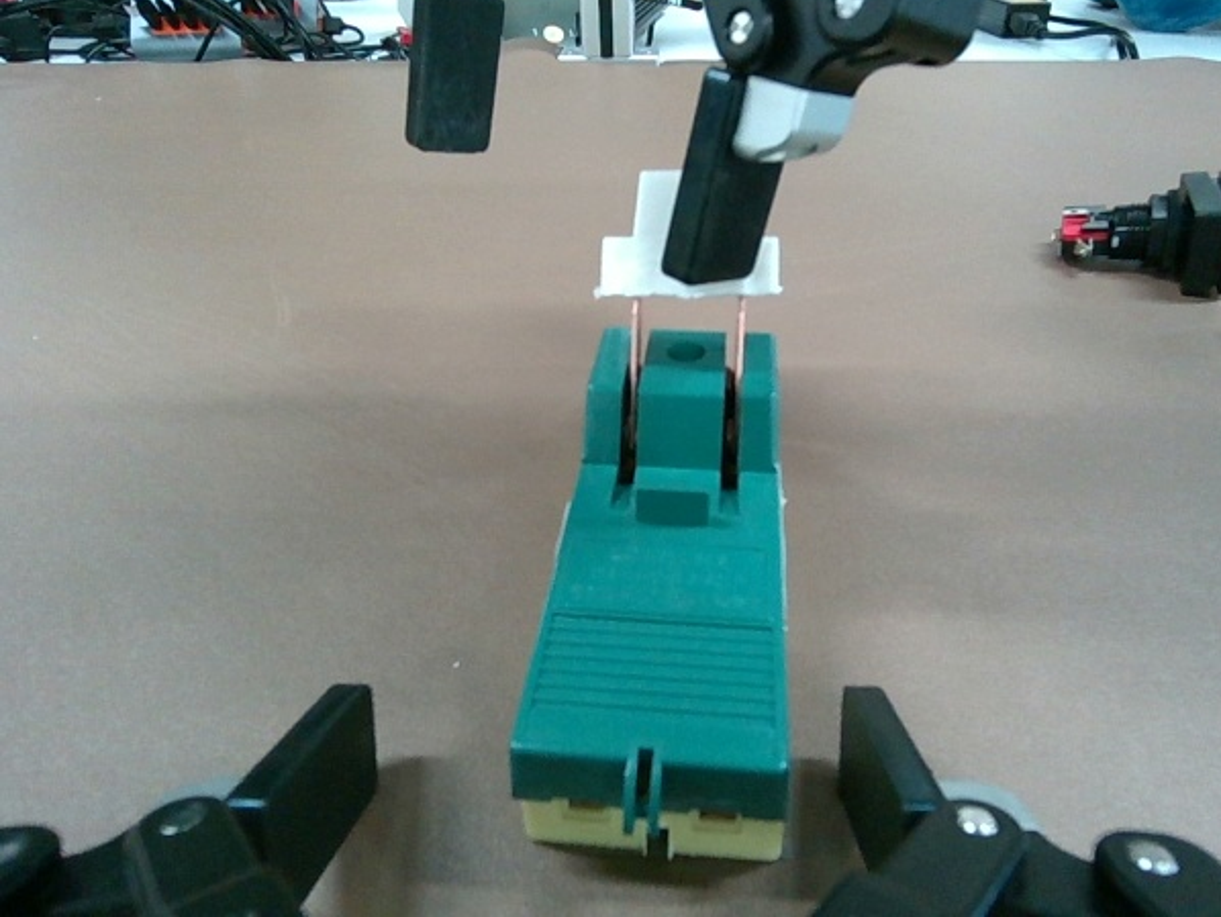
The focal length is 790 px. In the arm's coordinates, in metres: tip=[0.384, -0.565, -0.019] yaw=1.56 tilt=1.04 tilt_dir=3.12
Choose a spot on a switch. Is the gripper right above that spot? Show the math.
Switch: at (660, 621)
Going straight down, the gripper lands at: (610, 734)
Error right in the image ≈ 0.010 m
Error up in the image ≈ -0.004 m
Image right, in the arm's axes = (cos(yaw), sin(yaw)) = (cos(1.56), sin(1.56)) = (0.011, 1.000)
Image up, in the arm's axes = (-sin(yaw), cos(yaw)) = (-1.000, 0.011)
Move = error right · image right + error up · image up = 0.010 · (0.011, 1.000) + (-0.004) · (-1.000, 0.011) = (0.004, 0.010) m
Goal = tip + move = (0.384, -0.565) + (0.004, 0.010) = (0.388, -0.555) m
Length of the move = √(0.004² + 0.010²) = 0.011 m
Lined up (within 0.02 m)? 0.011 < 0.02, so yes
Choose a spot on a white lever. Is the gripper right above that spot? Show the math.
White lever: at (629, 244)
Going straight down, the gripper lands at: (610, 734)
Error right in the image ≈ 0.004 m
Error up in the image ≈ 0.075 m
Image right, in the arm's axes = (cos(yaw), sin(yaw)) = (cos(1.56), sin(1.56)) = (0.011, 1.000)
Image up, in the arm's axes = (-sin(yaw), cos(yaw)) = (-1.000, 0.011)
Move = error right · image right + error up · image up = 0.004 · (0.011, 1.000) + 0.075 · (-1.000, 0.011) = (-0.075, 0.005) m
Goal = tip + move = (0.384, -0.565) + (-0.075, 0.005) = (0.309, -0.560) m
Length of the move = √((-0.075)² + 0.005²) = 0.075 m
Lined up (within 0.02 m)? 0.075 ≥ 0.02, so no
